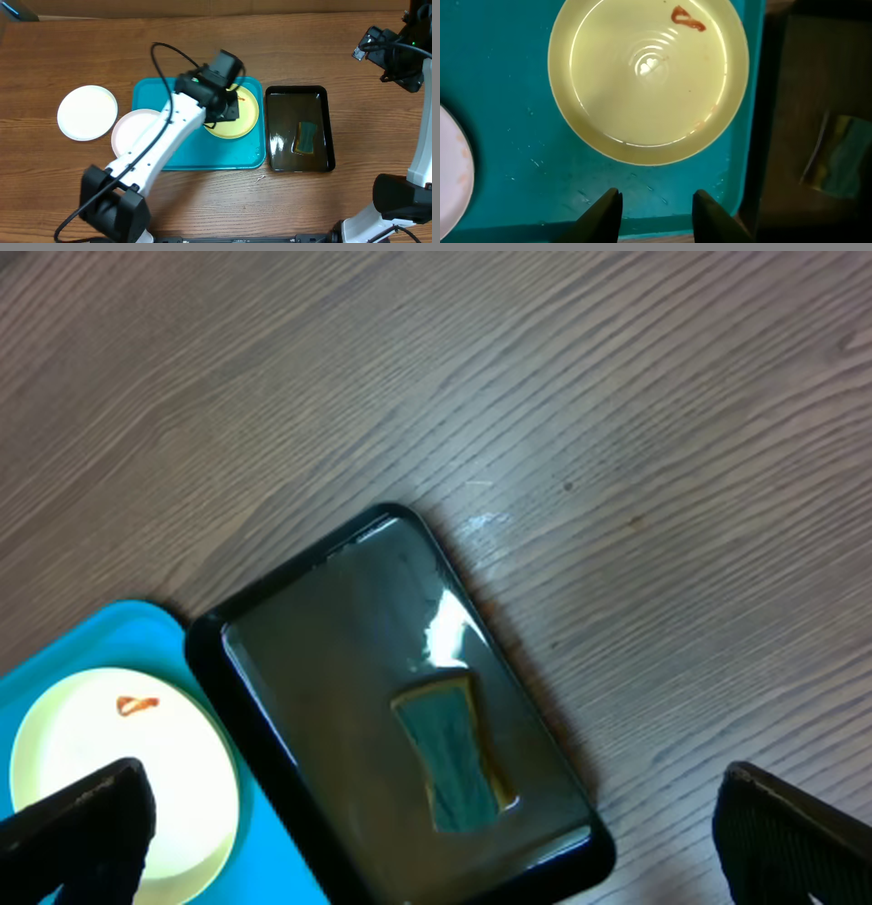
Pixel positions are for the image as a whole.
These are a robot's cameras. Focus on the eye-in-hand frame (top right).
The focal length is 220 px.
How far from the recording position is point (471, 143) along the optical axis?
202 millimetres

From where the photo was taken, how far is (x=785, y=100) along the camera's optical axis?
247 mm

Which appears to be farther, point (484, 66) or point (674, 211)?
point (674, 211)

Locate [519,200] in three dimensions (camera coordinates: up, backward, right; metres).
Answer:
(-0.080, -0.221, -0.140)

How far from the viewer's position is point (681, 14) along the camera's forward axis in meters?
0.208

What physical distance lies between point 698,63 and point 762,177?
138 mm

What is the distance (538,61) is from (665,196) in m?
0.186

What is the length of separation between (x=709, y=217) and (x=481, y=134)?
224 mm

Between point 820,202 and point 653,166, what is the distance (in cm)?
23.0

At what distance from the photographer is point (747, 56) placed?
21.0cm

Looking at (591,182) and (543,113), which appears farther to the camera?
(591,182)

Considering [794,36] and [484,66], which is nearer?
[484,66]

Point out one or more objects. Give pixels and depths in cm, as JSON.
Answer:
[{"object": "plate", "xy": [648, 81], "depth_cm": 21.6}]

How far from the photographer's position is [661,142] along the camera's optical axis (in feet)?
0.761

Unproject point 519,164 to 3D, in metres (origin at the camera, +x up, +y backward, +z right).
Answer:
(-0.041, -0.213, -0.135)

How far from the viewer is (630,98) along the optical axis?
217 mm

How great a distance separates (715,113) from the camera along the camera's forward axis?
0.760ft

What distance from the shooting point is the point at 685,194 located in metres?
0.250
